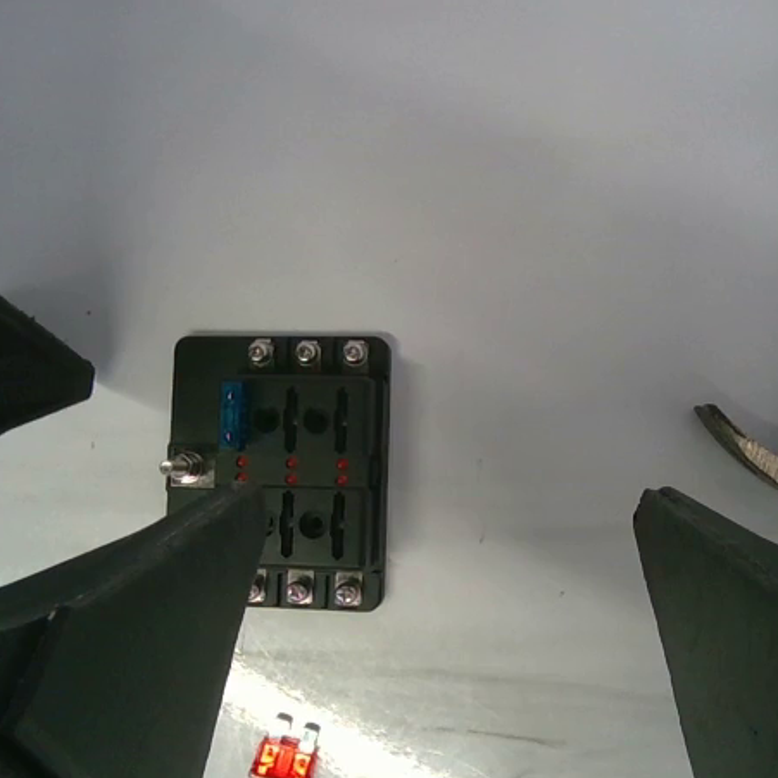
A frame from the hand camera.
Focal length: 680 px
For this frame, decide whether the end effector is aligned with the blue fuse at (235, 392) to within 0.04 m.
No
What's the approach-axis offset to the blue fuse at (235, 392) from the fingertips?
4.8 cm
